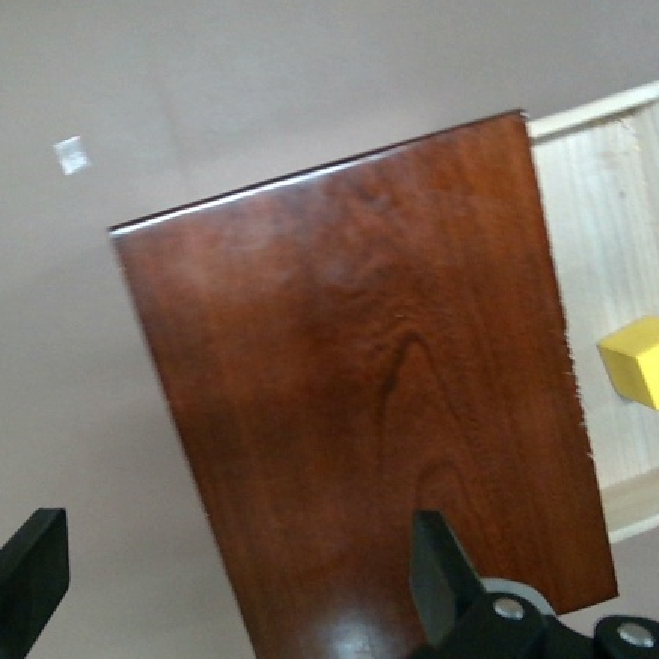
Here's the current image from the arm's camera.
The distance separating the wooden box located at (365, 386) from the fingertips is 21 cm.
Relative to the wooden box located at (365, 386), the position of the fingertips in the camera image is lower.
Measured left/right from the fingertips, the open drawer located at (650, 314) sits 31 cm right.
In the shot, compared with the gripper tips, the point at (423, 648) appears lower.
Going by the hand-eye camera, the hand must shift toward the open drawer up.
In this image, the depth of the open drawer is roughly 47 cm.
